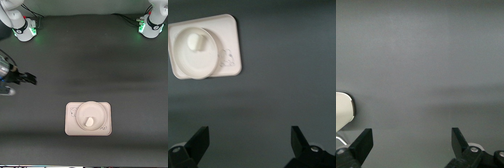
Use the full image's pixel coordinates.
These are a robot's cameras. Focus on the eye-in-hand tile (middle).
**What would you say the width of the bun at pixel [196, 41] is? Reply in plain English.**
Probably around 5.3 cm.

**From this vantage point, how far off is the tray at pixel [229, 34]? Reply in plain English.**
The depth is 51.1 cm.

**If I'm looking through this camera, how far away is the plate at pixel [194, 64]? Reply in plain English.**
56.9 cm from the camera.

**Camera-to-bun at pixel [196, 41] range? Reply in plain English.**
Around 53.4 cm.

